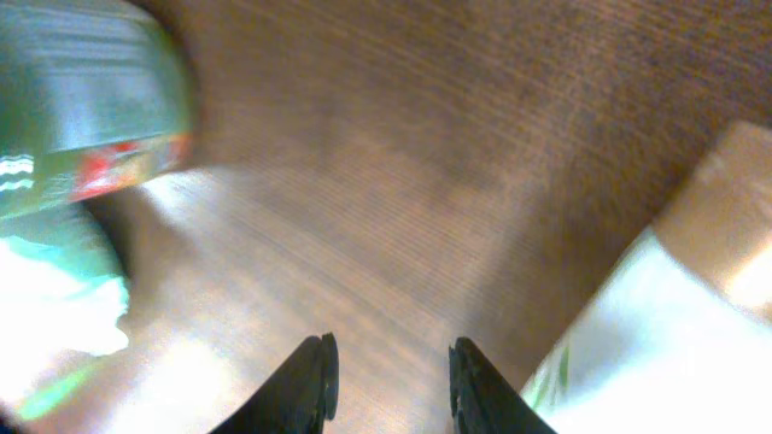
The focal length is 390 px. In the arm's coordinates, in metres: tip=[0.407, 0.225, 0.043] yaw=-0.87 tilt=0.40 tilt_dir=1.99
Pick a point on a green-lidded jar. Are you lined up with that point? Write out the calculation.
Green-lidded jar: at (98, 104)
Going straight down, the gripper lands at: (431, 279)
Gap right in the picture ≈ -0.089 m
Gap up in the picture ≈ 0.058 m
Picture right, in the arm's axes = (cos(yaw), sin(yaw)) = (cos(-0.87), sin(-0.87)) = (0.645, -0.764)
Picture up, in the arm's axes = (-sin(yaw), cos(yaw)) = (0.764, 0.645)
Move = gap right × picture right + gap up × picture up = -0.089 × (0.645, -0.764) + 0.058 × (0.764, 0.645) = (-0.013, 0.105) m
New position = tip + move = (0.407, 0.225) + (-0.013, 0.105) = (0.394, 0.330) m
Length of the move = √((-0.013)² + 0.105²) = 0.106 m
Lined up (within 0.02 m)? 0.106 ≥ 0.02, so no
